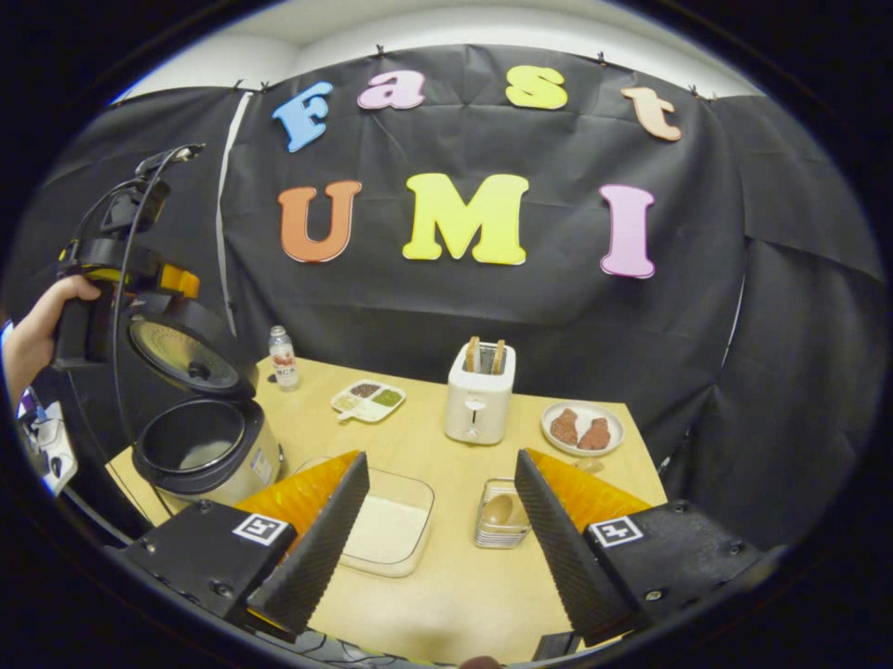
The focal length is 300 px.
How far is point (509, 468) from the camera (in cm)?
51.7
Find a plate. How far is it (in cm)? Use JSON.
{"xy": [589, 410], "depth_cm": 67.7}
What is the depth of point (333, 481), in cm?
10.9
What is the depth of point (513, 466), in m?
0.523
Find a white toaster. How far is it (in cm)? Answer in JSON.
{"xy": [477, 391], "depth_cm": 54.9}
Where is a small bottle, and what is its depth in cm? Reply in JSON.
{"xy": [278, 340], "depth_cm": 70.5}
